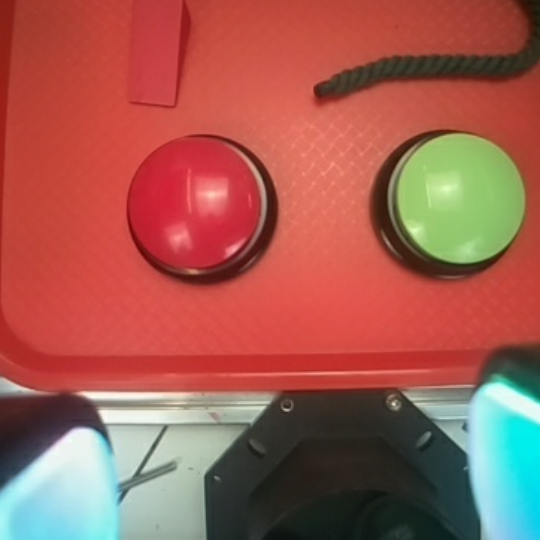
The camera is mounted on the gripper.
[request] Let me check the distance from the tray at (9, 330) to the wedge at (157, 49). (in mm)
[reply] 195
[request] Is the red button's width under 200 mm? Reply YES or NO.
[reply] YES
